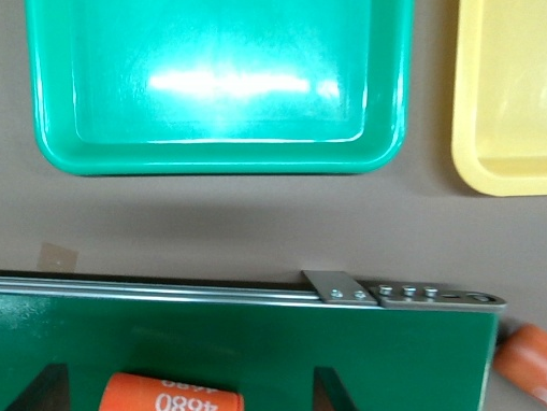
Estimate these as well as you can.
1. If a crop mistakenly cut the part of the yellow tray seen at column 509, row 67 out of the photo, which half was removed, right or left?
right
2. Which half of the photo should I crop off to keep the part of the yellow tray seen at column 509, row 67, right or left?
left
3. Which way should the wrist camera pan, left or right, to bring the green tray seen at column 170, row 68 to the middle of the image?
left
